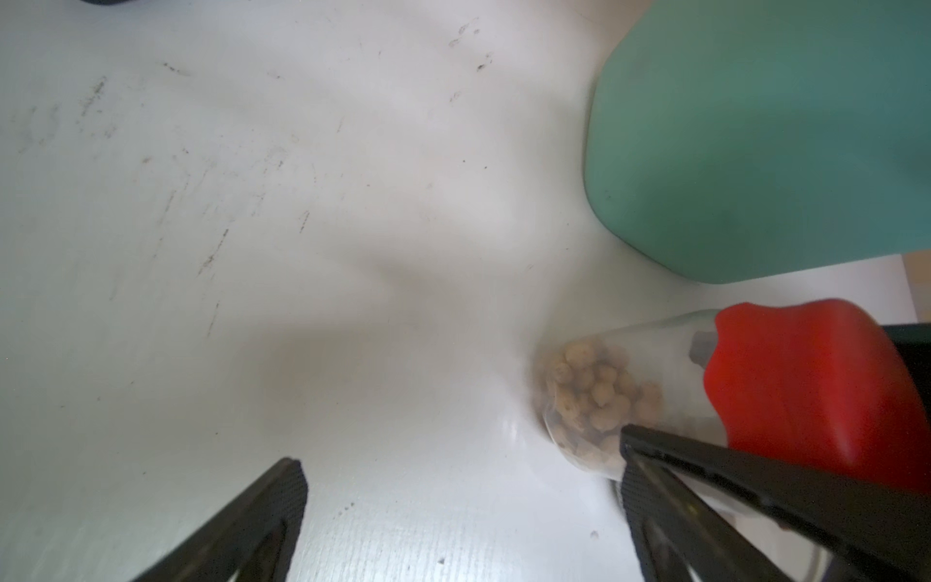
Work out how far the gripper fingertips are from the red lid @ (x=806, y=388). A rough figure will do.
10 cm
How far are you from the mint-green bin @ (x=755, y=141)? Measure from the fingertips. A rough figure will do.
20 cm
